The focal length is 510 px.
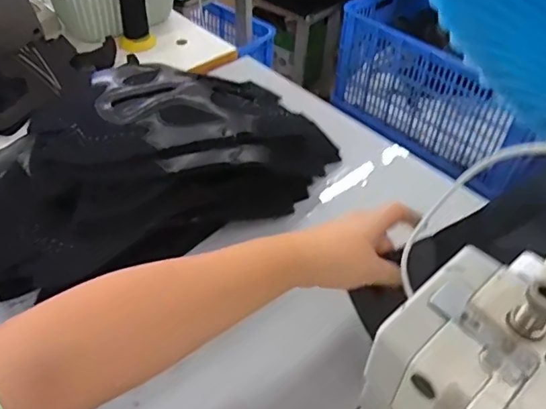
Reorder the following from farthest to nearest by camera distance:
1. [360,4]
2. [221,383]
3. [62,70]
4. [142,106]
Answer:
1. [360,4]
2. [62,70]
3. [142,106]
4. [221,383]

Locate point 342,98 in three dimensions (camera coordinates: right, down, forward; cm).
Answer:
(20.4, -31.9, 151.8)

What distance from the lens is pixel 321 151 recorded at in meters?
0.65

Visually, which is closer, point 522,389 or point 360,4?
point 522,389

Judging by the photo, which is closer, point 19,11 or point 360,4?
point 19,11

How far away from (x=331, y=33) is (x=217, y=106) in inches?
54.48

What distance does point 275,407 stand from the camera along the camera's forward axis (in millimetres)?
469

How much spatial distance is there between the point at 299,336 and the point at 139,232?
7.22 inches

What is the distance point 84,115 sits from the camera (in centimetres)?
54.6

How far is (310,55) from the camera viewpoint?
1.94 meters

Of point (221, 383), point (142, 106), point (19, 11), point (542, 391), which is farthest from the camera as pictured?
point (19, 11)

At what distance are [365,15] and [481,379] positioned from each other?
1.28m

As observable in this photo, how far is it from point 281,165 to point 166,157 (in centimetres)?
13.8

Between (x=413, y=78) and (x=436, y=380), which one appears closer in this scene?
(x=436, y=380)

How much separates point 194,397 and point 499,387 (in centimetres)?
29.5

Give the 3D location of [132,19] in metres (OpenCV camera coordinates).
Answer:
(-0.235, -0.311, 0.817)

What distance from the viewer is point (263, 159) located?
574 millimetres

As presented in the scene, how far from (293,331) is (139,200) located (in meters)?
0.20

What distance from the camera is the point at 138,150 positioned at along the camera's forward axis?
52.1 centimetres

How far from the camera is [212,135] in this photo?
54.7 centimetres

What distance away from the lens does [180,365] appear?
0.49 meters

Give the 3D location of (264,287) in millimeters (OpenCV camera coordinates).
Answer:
(-7, 62, 391)

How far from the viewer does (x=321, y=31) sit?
1.86 metres
